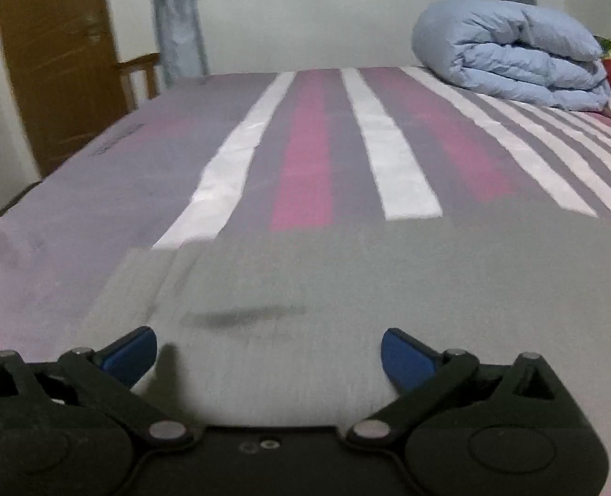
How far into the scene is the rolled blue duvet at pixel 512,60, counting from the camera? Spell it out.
Sixty-six centimetres
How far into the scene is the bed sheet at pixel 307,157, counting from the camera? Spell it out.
Forty-three centimetres
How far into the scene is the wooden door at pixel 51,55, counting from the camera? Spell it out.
One hundred twenty-nine centimetres
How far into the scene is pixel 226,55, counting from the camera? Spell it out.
One hundred forty-six centimetres
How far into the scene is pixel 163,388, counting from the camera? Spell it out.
Fourteen centimetres
